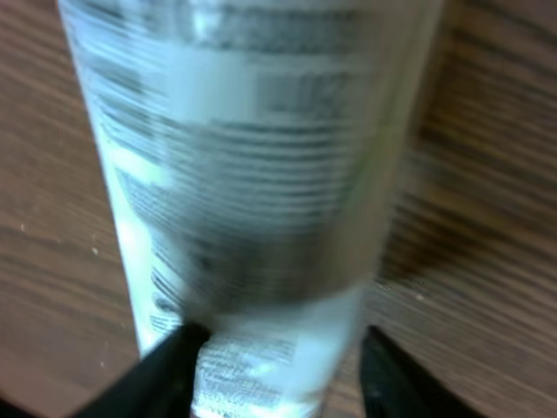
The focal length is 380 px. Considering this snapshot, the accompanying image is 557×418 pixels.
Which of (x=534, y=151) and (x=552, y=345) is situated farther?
(x=552, y=345)

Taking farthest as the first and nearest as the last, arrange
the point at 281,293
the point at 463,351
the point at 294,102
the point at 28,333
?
the point at 28,333 > the point at 463,351 > the point at 281,293 > the point at 294,102

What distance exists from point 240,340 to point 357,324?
0.040m

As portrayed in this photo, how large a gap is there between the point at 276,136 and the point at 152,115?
2.4 centimetres

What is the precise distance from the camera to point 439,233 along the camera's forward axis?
3.62 inches

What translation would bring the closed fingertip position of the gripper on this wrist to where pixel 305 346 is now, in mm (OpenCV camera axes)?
(8, 2, 5)

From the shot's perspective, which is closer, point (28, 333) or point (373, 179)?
point (373, 179)

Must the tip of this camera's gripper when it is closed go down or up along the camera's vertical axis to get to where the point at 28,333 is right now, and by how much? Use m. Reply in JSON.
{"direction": "down", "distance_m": 0.031}

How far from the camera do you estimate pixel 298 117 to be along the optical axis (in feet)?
0.208

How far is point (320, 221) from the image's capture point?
0.252 ft

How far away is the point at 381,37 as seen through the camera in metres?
0.061

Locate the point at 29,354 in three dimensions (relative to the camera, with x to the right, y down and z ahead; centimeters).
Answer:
(-14.0, 8.2, 21.0)

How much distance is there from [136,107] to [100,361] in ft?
0.535

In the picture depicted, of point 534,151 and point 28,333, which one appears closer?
point 534,151

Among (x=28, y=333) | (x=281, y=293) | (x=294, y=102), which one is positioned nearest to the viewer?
(x=294, y=102)

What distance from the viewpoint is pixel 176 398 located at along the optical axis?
0.257 feet

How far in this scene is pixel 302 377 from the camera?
0.108 metres

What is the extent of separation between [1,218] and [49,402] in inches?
6.47

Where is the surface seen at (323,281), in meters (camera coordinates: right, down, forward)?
(0.010, 0.017, 0.088)

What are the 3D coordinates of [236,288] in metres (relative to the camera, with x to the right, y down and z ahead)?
(-0.010, 0.018, 0.085)

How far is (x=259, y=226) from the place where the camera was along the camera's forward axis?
0.075 meters

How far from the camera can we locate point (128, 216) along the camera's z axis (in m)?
0.089

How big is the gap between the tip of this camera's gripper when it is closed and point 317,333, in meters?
0.012

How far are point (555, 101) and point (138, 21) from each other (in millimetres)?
76

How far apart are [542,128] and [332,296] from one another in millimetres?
57

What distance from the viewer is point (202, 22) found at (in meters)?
0.057

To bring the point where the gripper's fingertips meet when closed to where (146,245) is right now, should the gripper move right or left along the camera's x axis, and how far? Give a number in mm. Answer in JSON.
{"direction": "left", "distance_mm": 30}
